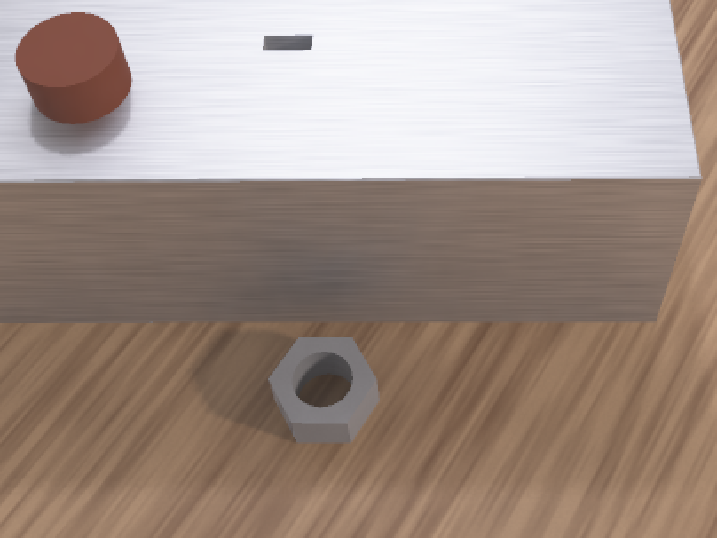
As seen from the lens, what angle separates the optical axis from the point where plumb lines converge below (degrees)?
32

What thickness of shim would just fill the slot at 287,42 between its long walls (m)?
0.006

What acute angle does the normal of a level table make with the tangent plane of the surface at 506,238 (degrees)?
0

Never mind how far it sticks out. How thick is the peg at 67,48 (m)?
0.026

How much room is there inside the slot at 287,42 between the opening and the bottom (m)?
0.006

